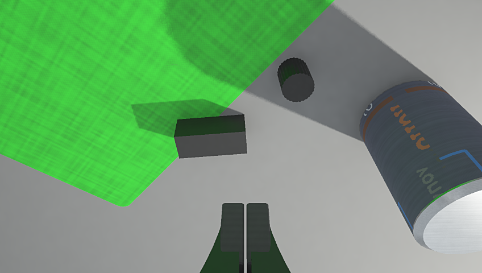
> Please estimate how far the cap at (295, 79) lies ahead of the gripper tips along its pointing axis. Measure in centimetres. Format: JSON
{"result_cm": 11.2}
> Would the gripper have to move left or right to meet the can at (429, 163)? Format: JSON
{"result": "right"}
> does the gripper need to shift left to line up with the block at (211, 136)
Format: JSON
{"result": true}
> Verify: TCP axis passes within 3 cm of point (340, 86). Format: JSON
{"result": false}
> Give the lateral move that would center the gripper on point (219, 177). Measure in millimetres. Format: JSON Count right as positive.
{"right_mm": -25}
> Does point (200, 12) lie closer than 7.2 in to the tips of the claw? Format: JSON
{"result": true}
